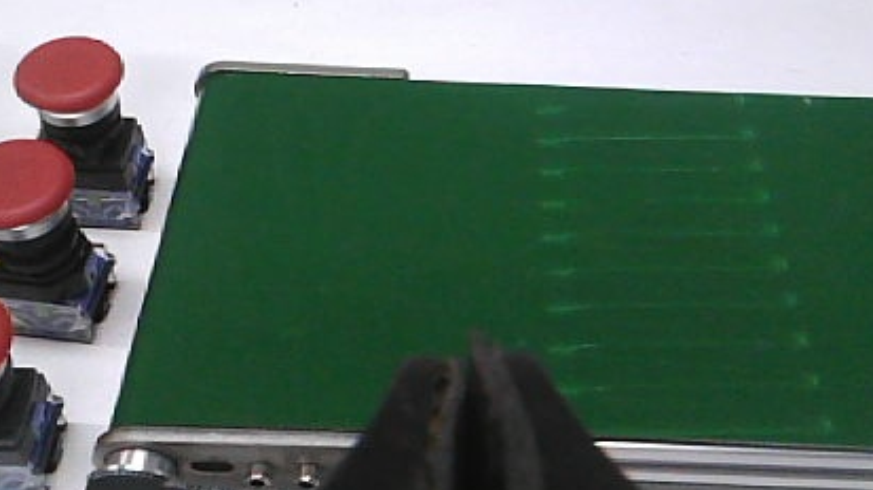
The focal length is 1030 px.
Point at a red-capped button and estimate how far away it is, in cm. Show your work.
Location: (66, 74)
Edges: (15, 74), (121, 74)
Apparent size = 121 - 15 = 106 px
True size: about 3.6 cm
Depth = focal length * true size / apparent size = 1030 * 3.6 / 106 = 35.0 cm
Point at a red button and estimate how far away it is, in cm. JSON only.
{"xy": [15, 184], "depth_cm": 33.9}
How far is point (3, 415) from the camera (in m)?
0.322
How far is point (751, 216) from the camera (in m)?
0.354
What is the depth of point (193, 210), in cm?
34.5
